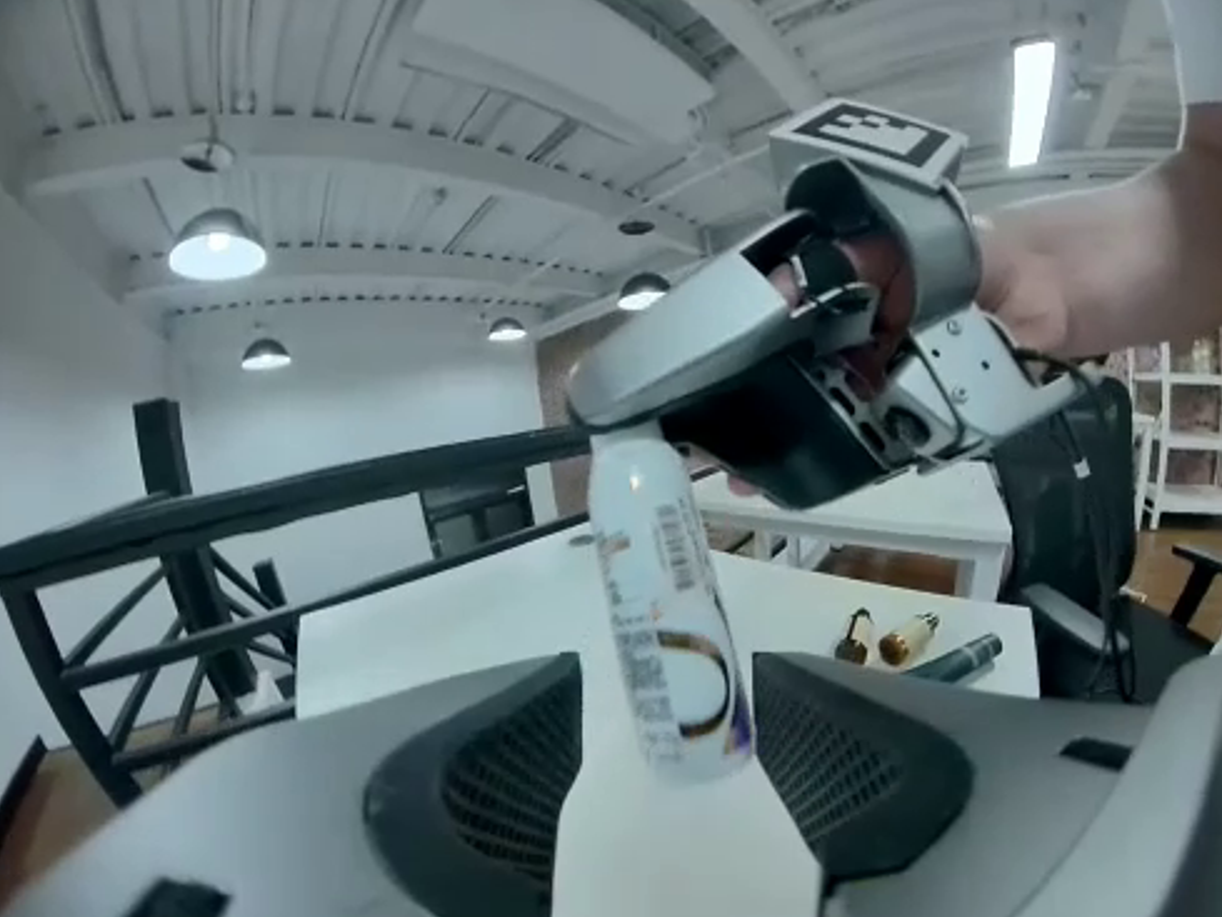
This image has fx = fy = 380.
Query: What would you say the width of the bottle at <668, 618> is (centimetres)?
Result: 4cm
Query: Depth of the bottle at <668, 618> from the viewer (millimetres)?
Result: 119mm
